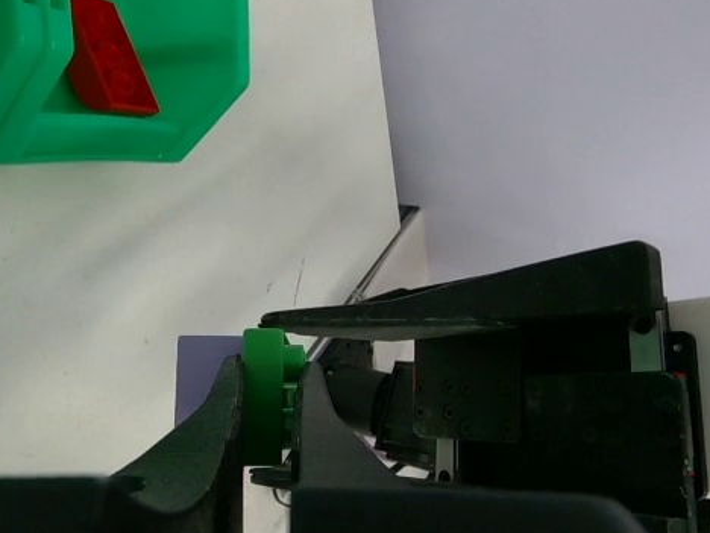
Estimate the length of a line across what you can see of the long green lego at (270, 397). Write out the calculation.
Real span ~ 1.0 cm
Endpoints: (243, 397), (295, 397)
Apparent span = 295 - 243 = 52 px
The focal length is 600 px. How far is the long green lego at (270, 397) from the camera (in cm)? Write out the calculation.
Distance = focal length * real span / apparent span = 600 * 1.0 / 52 = 11.5 cm
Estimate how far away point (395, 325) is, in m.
0.191
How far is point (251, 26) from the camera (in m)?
0.420
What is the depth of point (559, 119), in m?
0.596
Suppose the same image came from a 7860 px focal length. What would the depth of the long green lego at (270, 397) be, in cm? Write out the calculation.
Distance = focal length * real span / apparent span = 7860 * 1.0 / 52 = 151.2 cm
